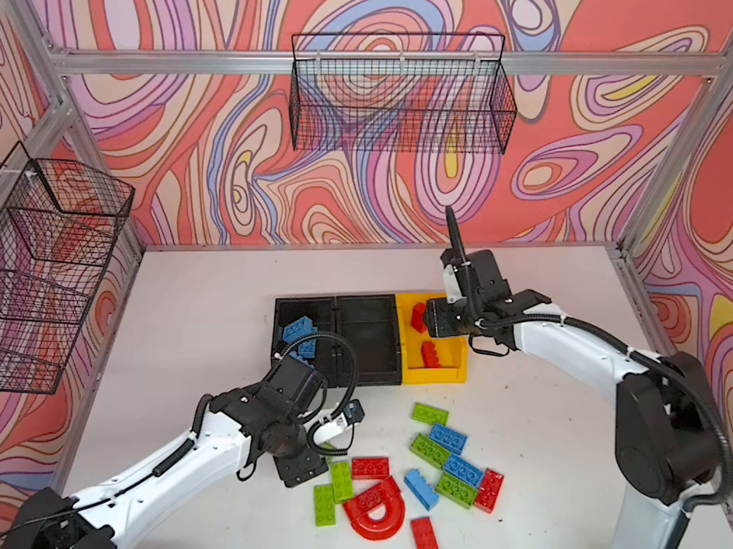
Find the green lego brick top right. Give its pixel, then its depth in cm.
(438, 417), 94.8 cm
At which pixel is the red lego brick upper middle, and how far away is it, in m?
(429, 354), 1.016 m
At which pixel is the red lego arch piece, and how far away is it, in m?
(386, 492), 0.848 m
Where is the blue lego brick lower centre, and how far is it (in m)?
(468, 473), 0.866 m
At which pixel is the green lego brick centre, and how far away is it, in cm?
(426, 449), 89.4 cm
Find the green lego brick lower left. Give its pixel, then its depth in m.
(325, 492), 0.859 m
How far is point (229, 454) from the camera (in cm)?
55.0
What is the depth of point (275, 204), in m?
1.195
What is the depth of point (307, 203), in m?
1.194
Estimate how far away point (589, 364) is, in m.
0.568
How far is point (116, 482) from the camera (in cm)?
46.9
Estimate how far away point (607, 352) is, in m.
0.568
